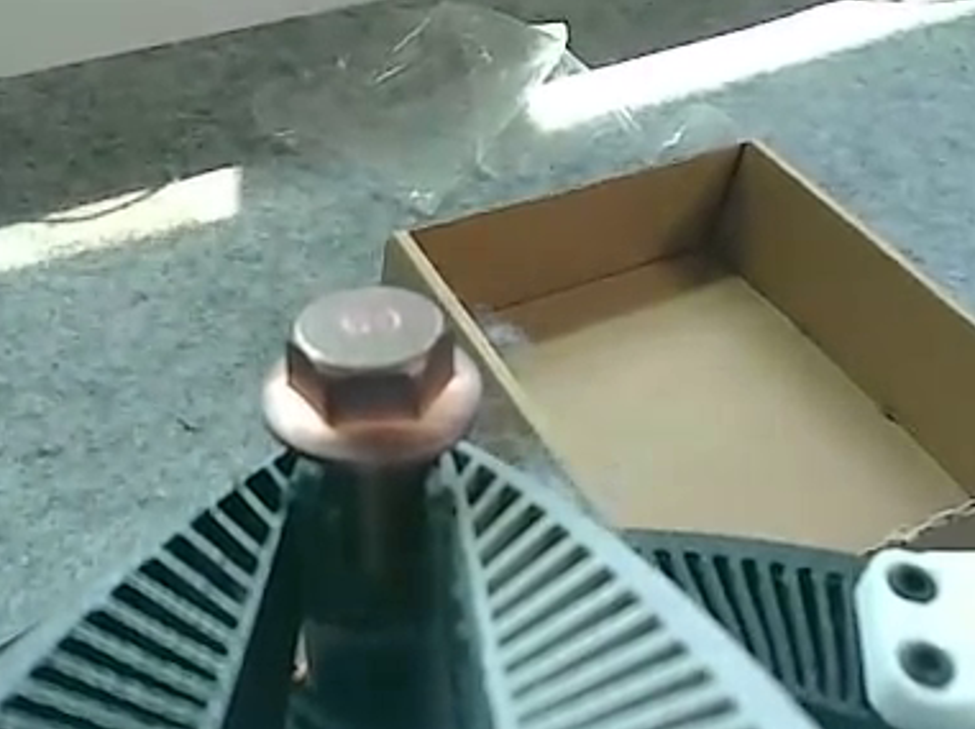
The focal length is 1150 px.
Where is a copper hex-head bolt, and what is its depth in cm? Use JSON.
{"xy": [374, 390], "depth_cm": 10.4}
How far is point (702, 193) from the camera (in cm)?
42.3
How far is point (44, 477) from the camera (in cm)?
33.9
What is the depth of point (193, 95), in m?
0.499
